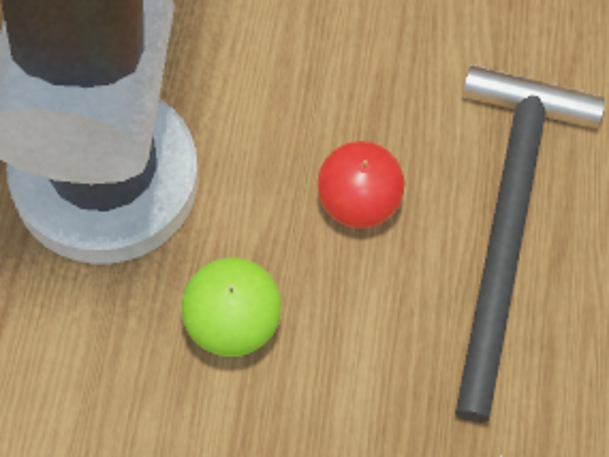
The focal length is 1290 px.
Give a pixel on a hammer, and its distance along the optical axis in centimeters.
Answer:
(509, 214), 95.8 centimeters

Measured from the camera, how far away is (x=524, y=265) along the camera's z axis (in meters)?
0.970

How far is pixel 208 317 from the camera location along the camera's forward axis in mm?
886

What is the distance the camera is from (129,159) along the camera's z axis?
811 mm

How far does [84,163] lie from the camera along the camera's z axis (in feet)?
2.702

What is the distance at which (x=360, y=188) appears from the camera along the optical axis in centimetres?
92.8

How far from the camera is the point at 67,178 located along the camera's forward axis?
848 mm
